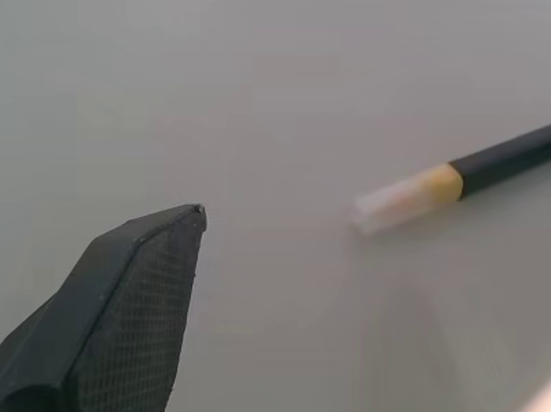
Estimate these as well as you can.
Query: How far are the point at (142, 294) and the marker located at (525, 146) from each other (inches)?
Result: I'd say 5.6 in.
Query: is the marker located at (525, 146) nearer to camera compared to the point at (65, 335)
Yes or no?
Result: No.
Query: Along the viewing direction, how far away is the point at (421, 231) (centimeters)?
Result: About 16.2 cm.
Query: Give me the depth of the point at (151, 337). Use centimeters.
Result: It's about 7.8 cm away.
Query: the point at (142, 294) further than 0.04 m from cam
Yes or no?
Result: Yes.
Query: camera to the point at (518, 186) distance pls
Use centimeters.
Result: That's 17.4 cm.
